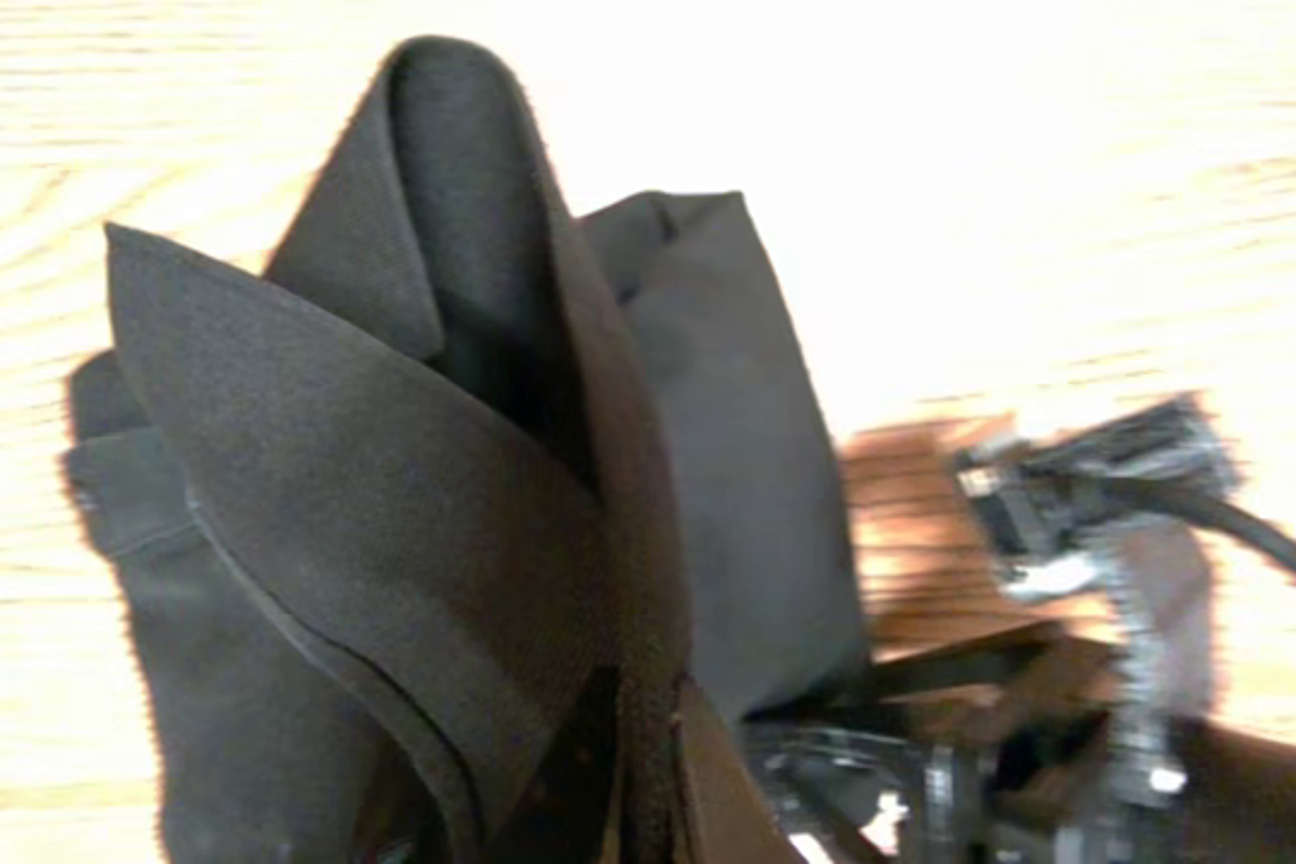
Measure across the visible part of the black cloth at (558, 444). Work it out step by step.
True span ≈ 22.0 cm
Edge pixels: (117, 560), (804, 381)
Apparent span = √((804 − 117)² + (560 − 381)²) = 710 px
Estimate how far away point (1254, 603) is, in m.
0.257
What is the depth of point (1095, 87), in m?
0.247
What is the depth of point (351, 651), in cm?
20.2
